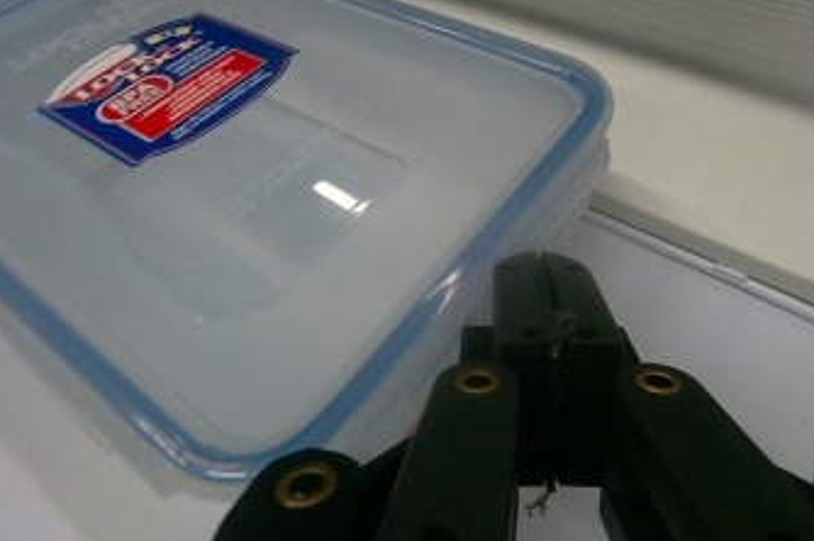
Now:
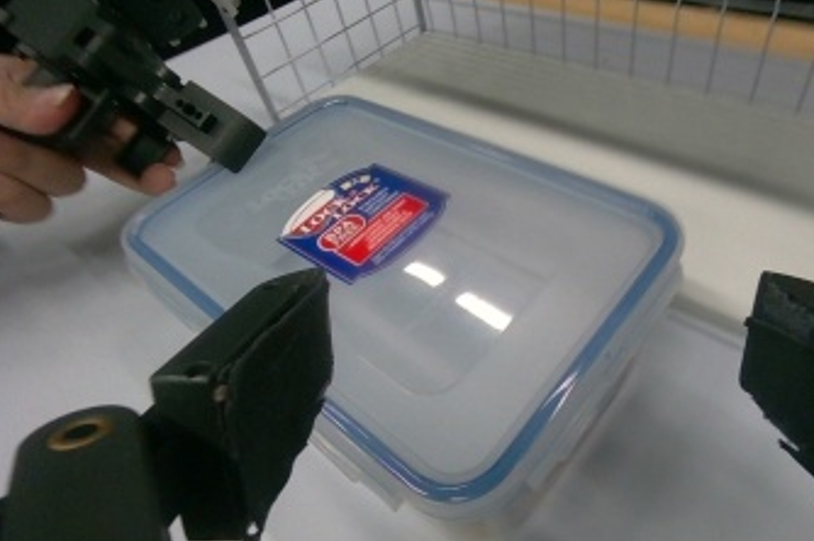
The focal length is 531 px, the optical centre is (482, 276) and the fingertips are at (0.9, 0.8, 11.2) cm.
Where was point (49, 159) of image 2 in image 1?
out of view
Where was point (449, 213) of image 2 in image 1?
[292, 72]
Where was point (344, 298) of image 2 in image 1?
[122, 185]
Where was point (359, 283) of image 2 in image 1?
[147, 165]
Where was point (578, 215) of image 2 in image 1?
[473, 75]
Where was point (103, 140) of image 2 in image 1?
out of view
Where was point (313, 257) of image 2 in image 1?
[86, 131]
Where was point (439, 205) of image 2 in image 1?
[281, 63]
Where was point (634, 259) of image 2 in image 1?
[544, 130]
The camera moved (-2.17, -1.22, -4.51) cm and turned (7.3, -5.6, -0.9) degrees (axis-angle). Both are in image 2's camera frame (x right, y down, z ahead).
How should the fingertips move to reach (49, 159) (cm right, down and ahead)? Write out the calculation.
Same point in image 1: out of view, so can't triangulate
Depth by eye ≈ 25.1 cm
Right of the camera ≈ -20.7 cm
Down from the camera ≈ -5.6 cm
From the fingertips = (right, down, depth) − fingertips = (-20.7, -5.6, 25.1) − (0.9, 0.8, 11.2) = (-21.6, -6.4, 13.9) cm
Is that point where the fingertips would close? no
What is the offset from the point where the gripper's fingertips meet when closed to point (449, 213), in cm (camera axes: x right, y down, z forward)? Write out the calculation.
Same point in image 1: (292, 72)
Lens distortion: small
Corrected for the turn = (292, 72) rotated by (-7.3, 5.6, 0.9) degrees = (357, 149)
Shift in x = 357 − 449 = -92 px
Pixels from centre = 357 − 482 = -125 px
Depth = (focal length × move right − pixels from centre × move ahead) / shift = (531 × (-2.17) − (-125) × (-4.51)) / (-92) = (-1152.27 − 563.75) / (-92) = -1716.02 / (-92) = 18.7 cm
Right of the camera = (x − centre x) × depth / focal length = (449 − 482) × 18.7 / 531 = -1.2 cm
Down from the camera = (y − centre y) × depth / focal length = (213 − 276) × 18.7 / 531 = -2.2 cm
From the fingertips = (right, down, depth) − fingertips = (-1.2, -2.2, 18.7) − (0.9, 0.8, 11.2) = (-2.1, -3.0, 7.5) cm
Is that point where the fingertips would close? no
